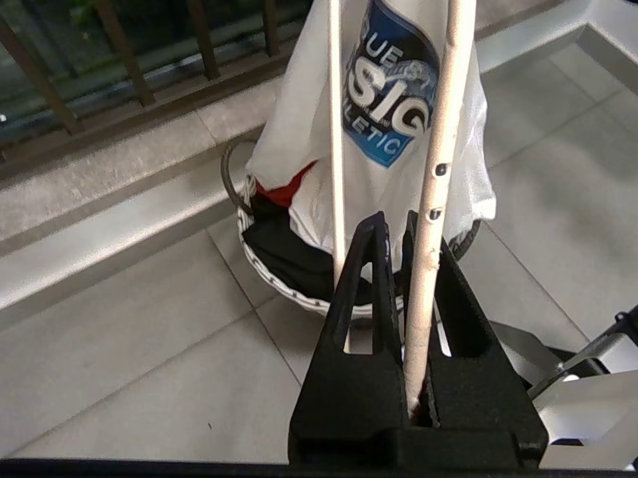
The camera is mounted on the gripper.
[request] please estimate depth for the black garment seen at (279,249)
I need it in centimeters. A rough figure will do. Leave out the unit.
[reply] 69
[request] Please report how much more distance separates the camera from the spot at pixel (541,203) than from the laundry basket seen at (276,281). I need it in centimeters. A rough figure will do. Leave out the unit.
[reply] 43
[request] Tell me the distance from the viewpoint to the spot at pixel (88,196). I need it in centimeters. A rough figure will do. Leave out the unit.
[reply] 79
